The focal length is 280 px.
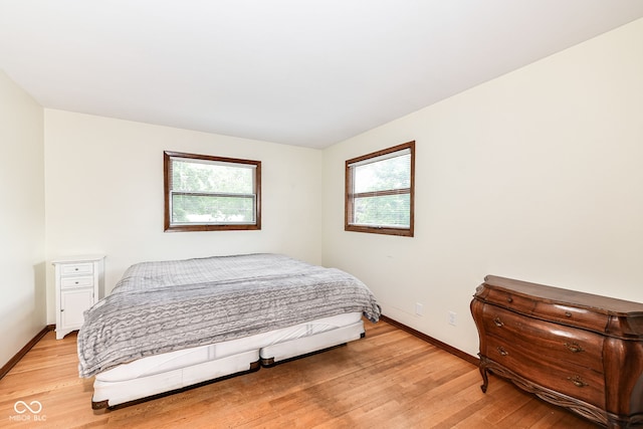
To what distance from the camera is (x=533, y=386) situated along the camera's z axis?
5.53ft

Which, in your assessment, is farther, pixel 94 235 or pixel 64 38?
pixel 94 235

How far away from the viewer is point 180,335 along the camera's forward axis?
1815mm

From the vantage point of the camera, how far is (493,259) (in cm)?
230

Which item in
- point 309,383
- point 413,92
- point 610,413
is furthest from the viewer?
point 413,92

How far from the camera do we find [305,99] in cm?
271

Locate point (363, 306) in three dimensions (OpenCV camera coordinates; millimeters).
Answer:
(378, 839, 2502)

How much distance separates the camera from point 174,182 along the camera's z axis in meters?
3.60

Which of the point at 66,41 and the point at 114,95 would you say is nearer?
the point at 66,41

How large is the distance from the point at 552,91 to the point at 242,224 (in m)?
3.63

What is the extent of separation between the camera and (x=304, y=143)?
4.29m

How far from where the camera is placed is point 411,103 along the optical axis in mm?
2805

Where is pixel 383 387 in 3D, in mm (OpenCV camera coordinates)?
(461, 1291, 2059)

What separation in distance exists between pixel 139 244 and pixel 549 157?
4203mm

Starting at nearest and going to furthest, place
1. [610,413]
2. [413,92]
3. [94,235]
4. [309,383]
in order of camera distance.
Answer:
[610,413] → [309,383] → [413,92] → [94,235]

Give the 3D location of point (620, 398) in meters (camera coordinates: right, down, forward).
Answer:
(1.49, 0.92, 1.37)

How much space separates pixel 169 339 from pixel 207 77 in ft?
6.56

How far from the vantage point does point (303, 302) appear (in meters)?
2.24

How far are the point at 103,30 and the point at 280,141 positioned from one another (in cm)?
259

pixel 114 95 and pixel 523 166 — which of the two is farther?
pixel 114 95

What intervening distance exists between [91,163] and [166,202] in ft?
2.85

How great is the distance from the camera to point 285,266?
9.80ft

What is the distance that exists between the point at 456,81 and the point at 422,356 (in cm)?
245
